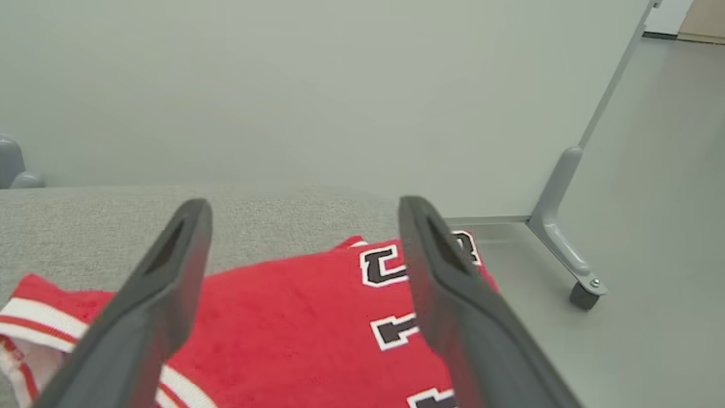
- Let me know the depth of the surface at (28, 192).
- It's 32.5 centimeters away.
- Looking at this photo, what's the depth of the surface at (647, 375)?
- Roughly 90.0 centimeters.
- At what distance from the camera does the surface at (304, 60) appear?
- The depth is 61.8 centimeters.
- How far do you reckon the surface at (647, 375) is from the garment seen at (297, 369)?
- My estimate is 91.2 centimeters.
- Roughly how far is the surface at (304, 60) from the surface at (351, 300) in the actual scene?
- Best guess: 48.2 centimeters.
